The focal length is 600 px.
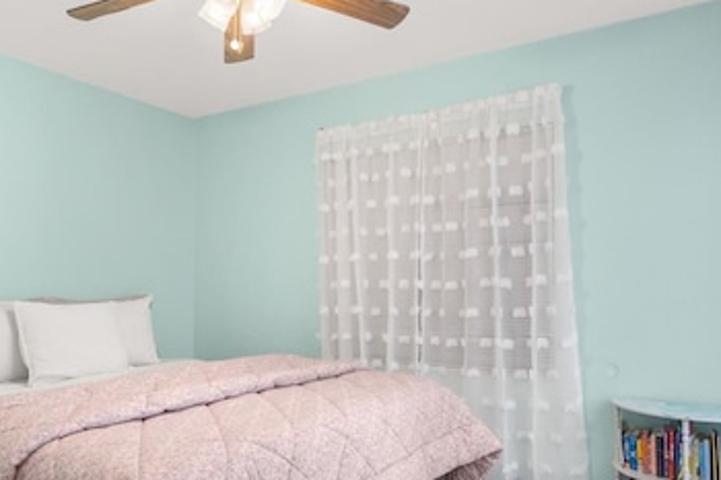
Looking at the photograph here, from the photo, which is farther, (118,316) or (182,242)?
(182,242)

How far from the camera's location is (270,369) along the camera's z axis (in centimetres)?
261

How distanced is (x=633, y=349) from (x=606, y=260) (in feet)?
1.48

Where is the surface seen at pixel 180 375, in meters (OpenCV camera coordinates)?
(-0.76, 0.57, 2.38)

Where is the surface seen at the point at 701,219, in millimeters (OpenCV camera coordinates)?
(1543, -77, 3051)

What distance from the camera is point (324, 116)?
4.00 meters

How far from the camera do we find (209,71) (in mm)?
3594

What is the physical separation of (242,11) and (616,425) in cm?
247

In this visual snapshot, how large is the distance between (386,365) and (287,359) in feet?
2.71

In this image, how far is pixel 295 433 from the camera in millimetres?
1792

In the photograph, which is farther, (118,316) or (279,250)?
(279,250)

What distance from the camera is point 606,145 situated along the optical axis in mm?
3254

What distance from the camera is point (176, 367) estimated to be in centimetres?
267

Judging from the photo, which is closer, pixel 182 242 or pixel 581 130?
pixel 581 130

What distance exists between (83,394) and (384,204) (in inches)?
85.8

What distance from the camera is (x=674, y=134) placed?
10.3 feet

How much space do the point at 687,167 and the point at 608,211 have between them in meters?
0.37

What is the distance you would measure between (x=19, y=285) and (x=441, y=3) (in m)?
2.67

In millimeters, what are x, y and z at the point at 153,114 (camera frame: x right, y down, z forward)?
(-1478, -884, 4161)

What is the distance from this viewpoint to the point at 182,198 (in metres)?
4.38

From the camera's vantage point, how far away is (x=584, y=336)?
10.6 feet
